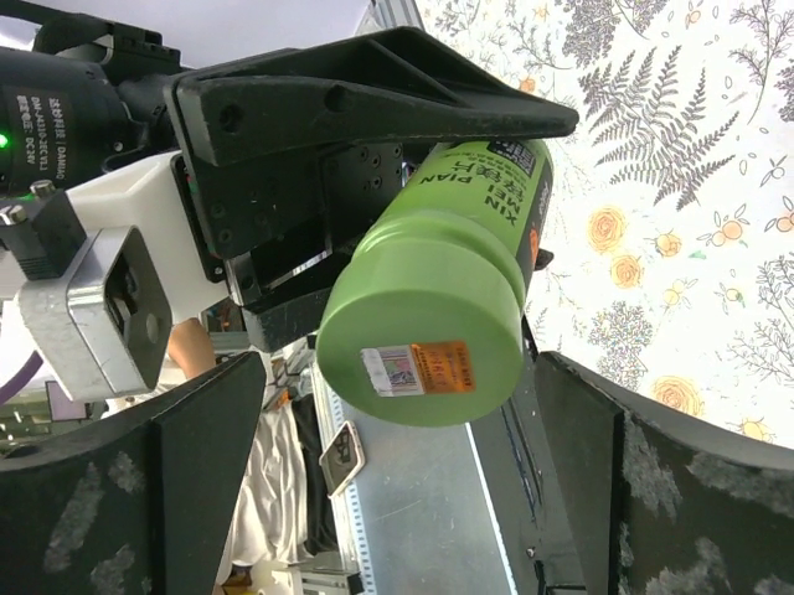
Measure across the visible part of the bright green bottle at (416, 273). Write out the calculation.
Actual span ≈ 4.5 cm
Endpoints: (350, 263), (526, 291)
Span in the image = √((526 - 350)² + (291 - 263)²) = 178 px
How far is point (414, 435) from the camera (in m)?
0.651
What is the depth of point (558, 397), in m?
0.128
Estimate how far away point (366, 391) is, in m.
0.123
